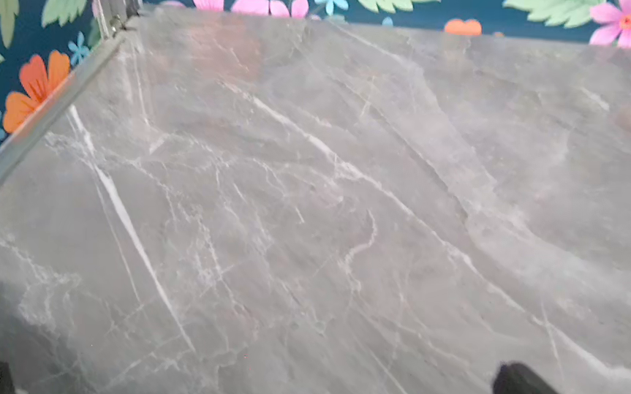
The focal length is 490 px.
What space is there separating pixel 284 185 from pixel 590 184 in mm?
178

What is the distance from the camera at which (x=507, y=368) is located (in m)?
0.103

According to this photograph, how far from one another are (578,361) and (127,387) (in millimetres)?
190

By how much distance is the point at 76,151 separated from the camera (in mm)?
303

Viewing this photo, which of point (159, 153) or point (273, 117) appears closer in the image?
point (159, 153)

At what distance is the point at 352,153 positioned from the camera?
316mm

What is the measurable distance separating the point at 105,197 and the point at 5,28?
0.195 meters

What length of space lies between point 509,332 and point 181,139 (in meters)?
0.210

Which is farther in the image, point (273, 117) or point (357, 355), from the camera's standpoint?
point (273, 117)

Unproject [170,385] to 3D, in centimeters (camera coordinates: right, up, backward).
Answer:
(-6.2, -7.2, -21.3)

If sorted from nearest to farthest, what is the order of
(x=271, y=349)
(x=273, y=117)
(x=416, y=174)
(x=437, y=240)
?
(x=271, y=349)
(x=437, y=240)
(x=416, y=174)
(x=273, y=117)

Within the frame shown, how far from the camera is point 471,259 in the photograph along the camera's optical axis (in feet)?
0.875

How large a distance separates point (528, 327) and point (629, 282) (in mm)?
62

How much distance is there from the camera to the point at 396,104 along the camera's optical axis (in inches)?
13.91

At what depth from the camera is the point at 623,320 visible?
0.249 metres

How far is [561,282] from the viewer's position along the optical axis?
0.858 feet

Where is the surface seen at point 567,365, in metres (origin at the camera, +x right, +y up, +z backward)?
(0.103, -0.063, -0.233)

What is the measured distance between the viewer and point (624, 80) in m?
0.386

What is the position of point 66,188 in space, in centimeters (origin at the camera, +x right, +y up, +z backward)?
(-15.1, 0.5, -28.2)

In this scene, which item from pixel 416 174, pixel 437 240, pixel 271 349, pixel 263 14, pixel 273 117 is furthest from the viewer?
pixel 263 14

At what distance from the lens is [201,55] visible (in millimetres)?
389

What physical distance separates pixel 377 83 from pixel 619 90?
17.3 centimetres

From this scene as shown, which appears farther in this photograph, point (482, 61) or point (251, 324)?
point (482, 61)
